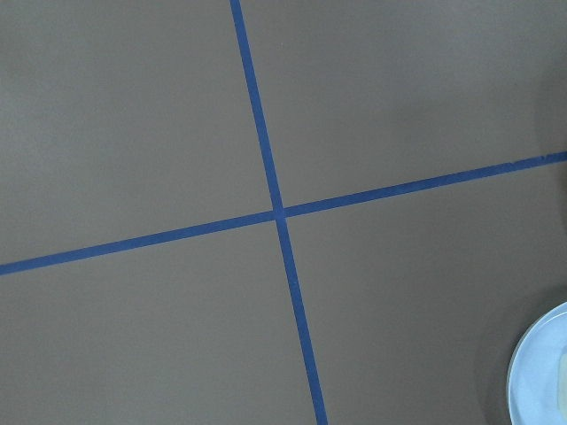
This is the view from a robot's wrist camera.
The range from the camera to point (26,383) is 15.2 in.
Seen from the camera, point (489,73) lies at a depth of 16.1 in.
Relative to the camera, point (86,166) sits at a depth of 15.9 in.
